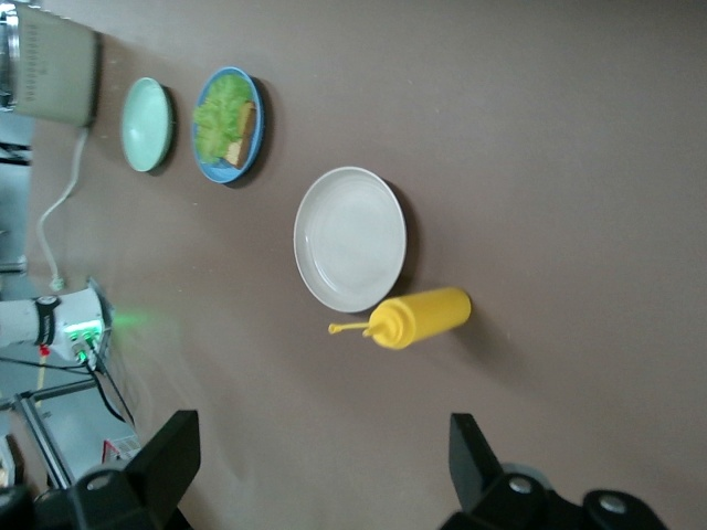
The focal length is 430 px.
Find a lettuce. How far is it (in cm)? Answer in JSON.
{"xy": [217, 115], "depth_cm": 73.5}
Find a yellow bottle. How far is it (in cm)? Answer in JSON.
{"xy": [409, 319], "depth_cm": 39.6}
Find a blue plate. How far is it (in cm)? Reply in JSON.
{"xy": [219, 171], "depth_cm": 77.2}
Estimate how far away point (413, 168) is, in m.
0.543
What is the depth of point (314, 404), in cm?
67.2
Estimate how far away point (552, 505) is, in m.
0.101
